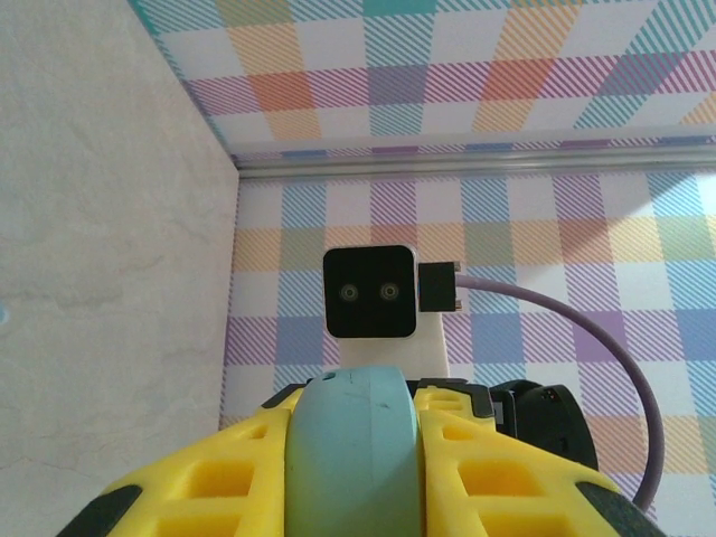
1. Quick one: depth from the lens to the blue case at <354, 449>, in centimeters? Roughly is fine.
About 8 centimeters from the camera.
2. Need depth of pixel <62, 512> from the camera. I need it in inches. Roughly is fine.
Approximately 14 inches.
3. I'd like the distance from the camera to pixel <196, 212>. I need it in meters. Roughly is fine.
Close to 0.64 meters.
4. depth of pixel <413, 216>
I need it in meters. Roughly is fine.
0.85 meters from the camera.
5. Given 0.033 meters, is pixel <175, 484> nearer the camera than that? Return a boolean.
False
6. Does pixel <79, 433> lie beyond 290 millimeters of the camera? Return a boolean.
True
